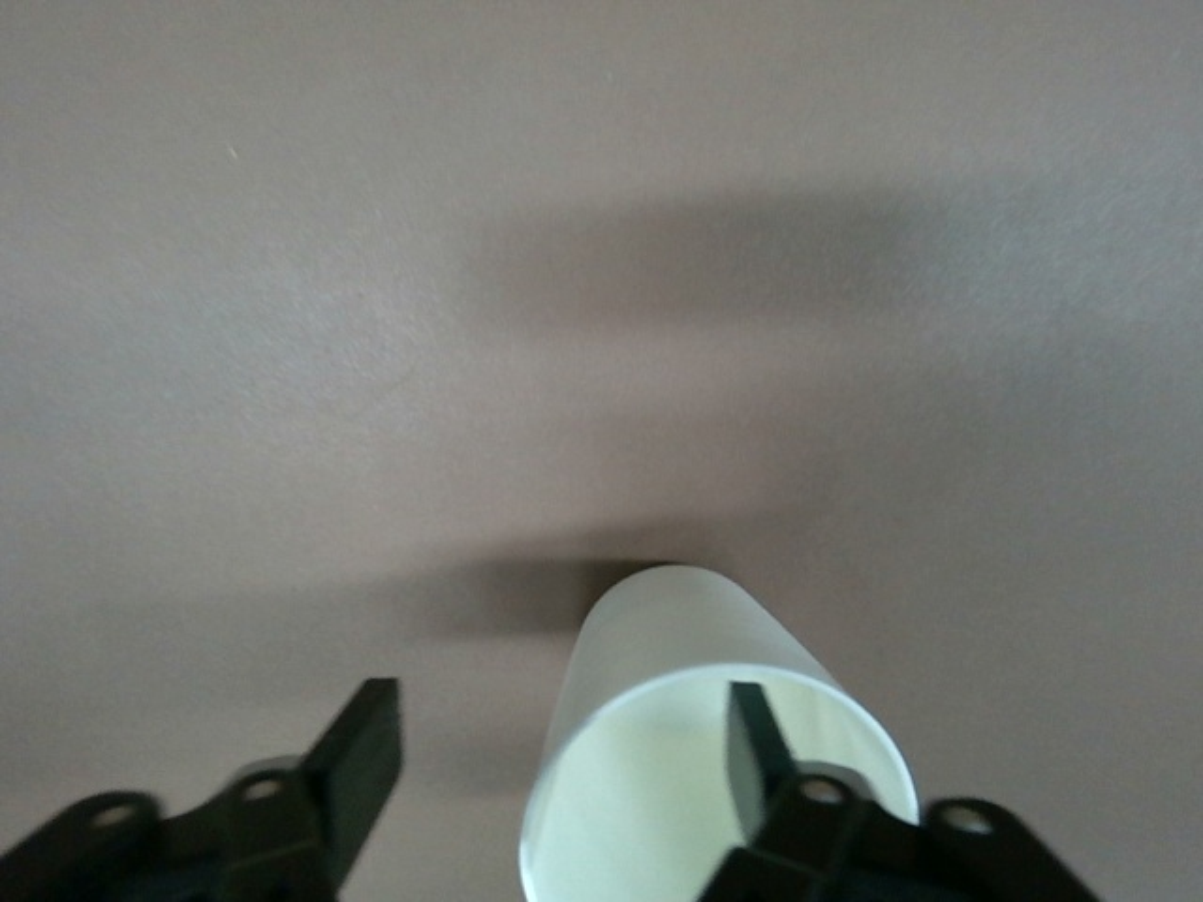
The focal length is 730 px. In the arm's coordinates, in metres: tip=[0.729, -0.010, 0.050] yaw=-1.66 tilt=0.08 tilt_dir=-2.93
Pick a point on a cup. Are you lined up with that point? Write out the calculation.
Cup: at (632, 822)
Going straight down, the gripper lands at: (561, 734)
Gap right in the picture ≈ 0.016 m
Gap up in the picture ≈ -0.034 m
Picture right, in the arm's axes = (cos(yaw), sin(yaw)) = (cos(-1.66), sin(-1.66)) = (-0.089, -0.996)
Picture up, in the arm's axes = (-sin(yaw), cos(yaw)) = (0.996, -0.089)
Move = gap right × picture right + gap up × picture up = 0.016 × (-0.089, -0.996) + (-0.034) × (0.996, -0.089) = (-0.035, -0.013) m
Goal = tip + move = (0.729, -0.010) + (-0.035, -0.013) = (0.694, -0.023) m
Length of the move = √((-0.035)² + (-0.013)²) = 0.037 m
Lined up (within 0.02 m)? 0.037 ≥ 0.02, so no
